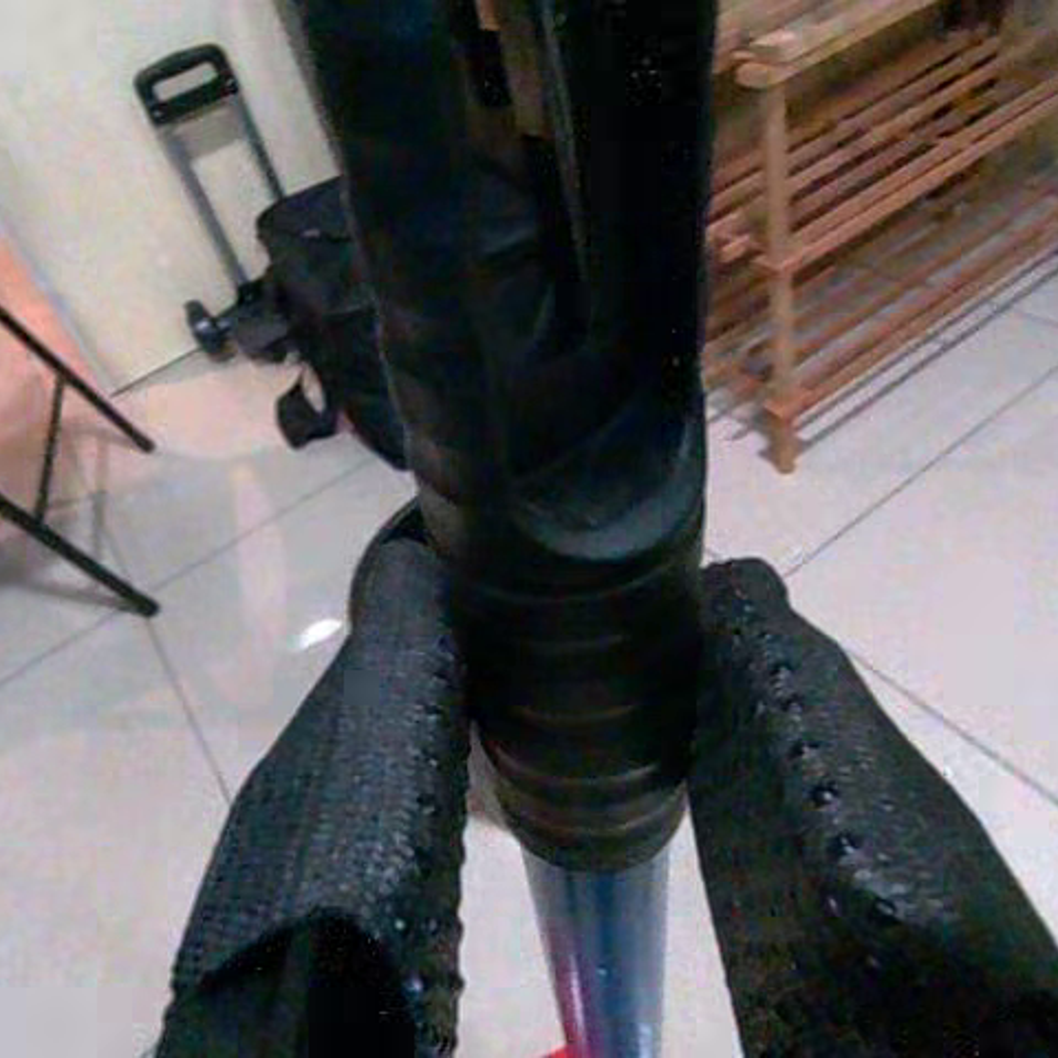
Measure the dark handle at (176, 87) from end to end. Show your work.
Real size: about 14.3 cm
Edges: (143, 104), (228, 62)
Size in the image = sqrt((228 - 143)^2 + (104 - 62)^2) = 95 px
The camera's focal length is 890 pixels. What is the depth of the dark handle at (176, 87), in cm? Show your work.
Distance from the camera = focal length * real size / size in the image = 890 * 14.3 / 95 = 134.0 cm
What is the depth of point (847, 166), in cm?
98.7
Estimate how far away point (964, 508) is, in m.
0.90
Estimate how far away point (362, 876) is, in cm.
5.6
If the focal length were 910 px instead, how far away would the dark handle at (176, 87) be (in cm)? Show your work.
Distance from the camera = focal length * real size / size in the image = 910 * 14.3 / 95 = 137.0 cm
